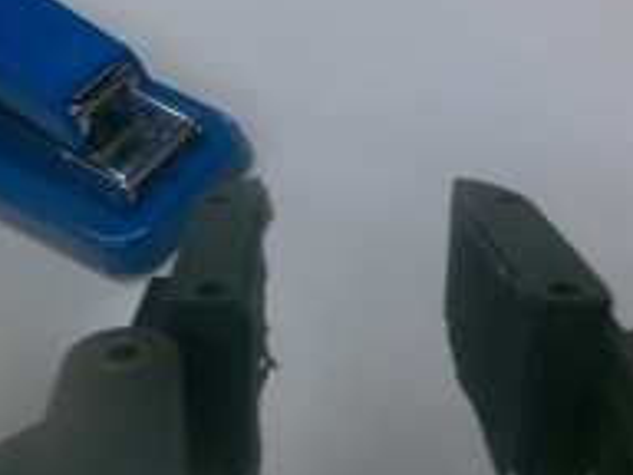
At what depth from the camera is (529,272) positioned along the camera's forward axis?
7.7 cm

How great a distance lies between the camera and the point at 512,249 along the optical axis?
0.268 feet

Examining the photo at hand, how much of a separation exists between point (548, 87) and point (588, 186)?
0.114 ft

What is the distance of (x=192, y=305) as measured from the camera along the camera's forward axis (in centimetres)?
7.5

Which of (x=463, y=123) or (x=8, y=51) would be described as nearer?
(x=8, y=51)

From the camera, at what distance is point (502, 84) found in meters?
0.191

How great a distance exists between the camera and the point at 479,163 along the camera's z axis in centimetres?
17.4

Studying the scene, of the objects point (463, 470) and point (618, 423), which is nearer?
point (618, 423)

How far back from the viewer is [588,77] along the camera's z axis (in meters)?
0.189

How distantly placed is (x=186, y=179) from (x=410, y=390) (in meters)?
0.069

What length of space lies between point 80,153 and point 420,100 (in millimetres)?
88

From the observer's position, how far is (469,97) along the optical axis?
18.9cm

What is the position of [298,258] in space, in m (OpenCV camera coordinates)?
(-0.004, 0.005, 0.162)

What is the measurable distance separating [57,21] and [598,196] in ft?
0.425

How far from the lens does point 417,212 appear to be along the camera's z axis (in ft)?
0.549

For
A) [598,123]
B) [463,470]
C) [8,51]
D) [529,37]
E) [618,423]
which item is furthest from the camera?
[529,37]

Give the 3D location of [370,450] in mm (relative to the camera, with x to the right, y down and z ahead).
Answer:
(10, 39, 135)

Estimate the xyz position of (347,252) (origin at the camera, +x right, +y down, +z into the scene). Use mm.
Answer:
(7, 3, 162)

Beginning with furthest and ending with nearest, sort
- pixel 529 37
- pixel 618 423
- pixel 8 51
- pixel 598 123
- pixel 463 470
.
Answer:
pixel 529 37 → pixel 598 123 → pixel 8 51 → pixel 463 470 → pixel 618 423

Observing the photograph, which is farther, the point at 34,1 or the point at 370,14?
the point at 370,14

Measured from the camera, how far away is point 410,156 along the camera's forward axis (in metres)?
0.178

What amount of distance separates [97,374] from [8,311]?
0.106 m

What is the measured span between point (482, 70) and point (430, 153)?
0.034 meters
